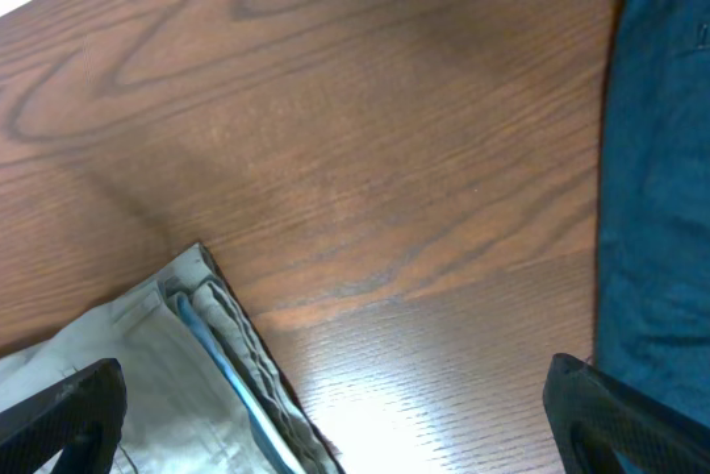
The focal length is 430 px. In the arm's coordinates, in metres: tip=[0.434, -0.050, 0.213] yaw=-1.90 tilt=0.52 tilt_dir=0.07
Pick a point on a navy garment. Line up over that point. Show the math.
Navy garment: pixel (685, 198)
Where the gripper would land: (398, 296)
Gap right in the image ≈ 0.175 m
Gap up in the image ≈ 0.065 m
Image right, in the arm's axes = (cos(yaw), sin(yaw)) = (cos(-1.90), sin(-1.90)) = (-0.323, -0.946)
Image up, in the arm's axes = (-sin(yaw), cos(yaw)) = (0.946, -0.323)
Move = gap right * image right + gap up * image up = 0.175 * (-0.323, -0.946) + 0.065 * (0.946, -0.323) = (0.005, -0.187) m
New position = tip + move = (0.434, -0.050) + (0.005, -0.187) = (0.439, -0.237) m
Distance to move = sqrt(0.005^2 + (-0.187)^2) = 0.187 m
Lined up to begin with (within 0.02 m)? 0.187 >= 0.02, so no
